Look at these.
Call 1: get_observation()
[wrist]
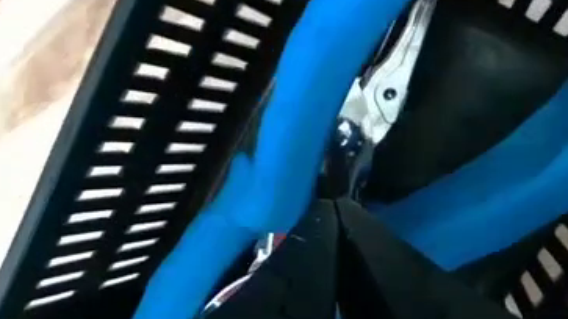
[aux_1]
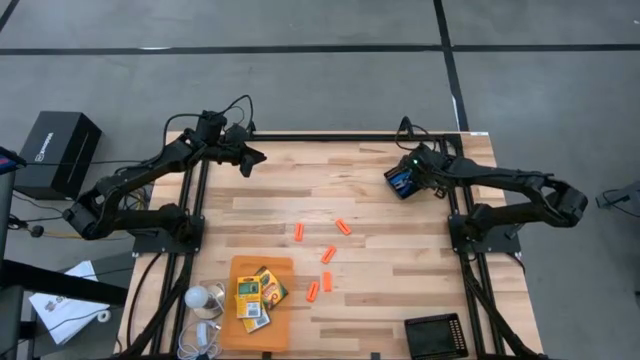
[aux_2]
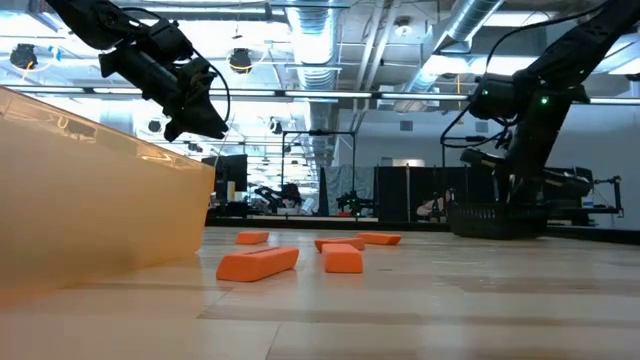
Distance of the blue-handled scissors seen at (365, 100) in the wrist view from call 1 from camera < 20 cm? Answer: yes
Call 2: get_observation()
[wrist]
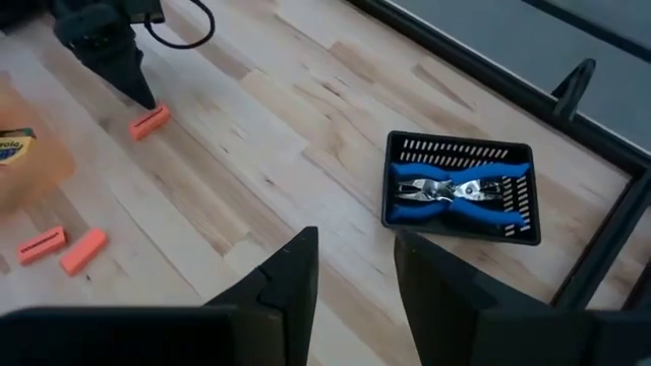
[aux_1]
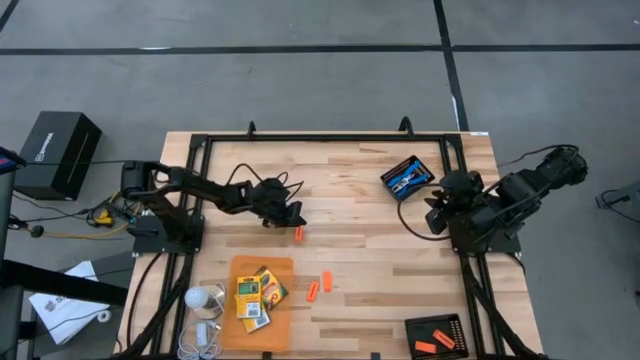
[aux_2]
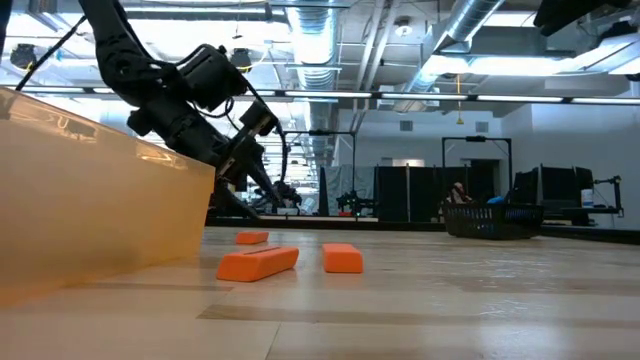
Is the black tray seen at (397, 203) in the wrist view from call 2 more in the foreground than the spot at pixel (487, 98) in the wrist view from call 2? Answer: yes
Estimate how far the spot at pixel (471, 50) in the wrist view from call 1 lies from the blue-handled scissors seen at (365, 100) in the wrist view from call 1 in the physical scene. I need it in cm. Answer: 3
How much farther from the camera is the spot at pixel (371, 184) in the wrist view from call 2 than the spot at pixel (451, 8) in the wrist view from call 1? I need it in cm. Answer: 28
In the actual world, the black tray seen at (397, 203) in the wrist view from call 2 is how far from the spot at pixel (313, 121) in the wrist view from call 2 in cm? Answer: 16
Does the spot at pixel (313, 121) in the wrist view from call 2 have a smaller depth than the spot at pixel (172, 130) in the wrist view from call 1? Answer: no
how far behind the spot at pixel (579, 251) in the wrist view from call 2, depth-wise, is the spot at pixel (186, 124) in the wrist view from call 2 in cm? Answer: 9
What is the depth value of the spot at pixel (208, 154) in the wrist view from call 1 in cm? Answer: 15
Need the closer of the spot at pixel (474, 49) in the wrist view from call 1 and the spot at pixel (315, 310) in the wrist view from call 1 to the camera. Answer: spot at pixel (315, 310) in the wrist view from call 1
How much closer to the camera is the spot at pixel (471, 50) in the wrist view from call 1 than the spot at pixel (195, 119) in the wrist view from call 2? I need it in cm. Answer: 33
